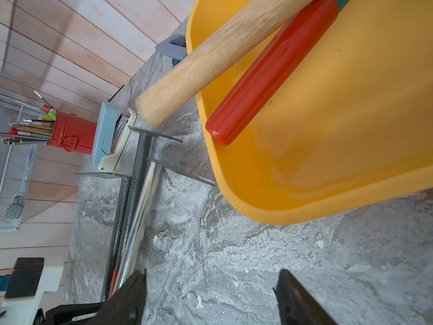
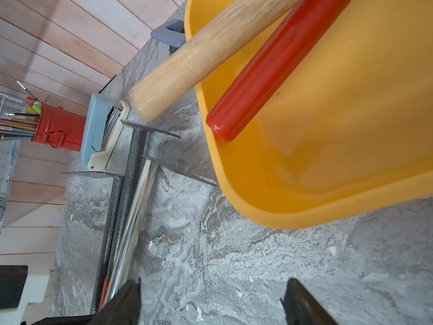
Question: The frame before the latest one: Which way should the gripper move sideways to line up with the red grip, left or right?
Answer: Right.

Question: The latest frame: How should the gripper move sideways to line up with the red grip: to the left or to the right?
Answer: Right.

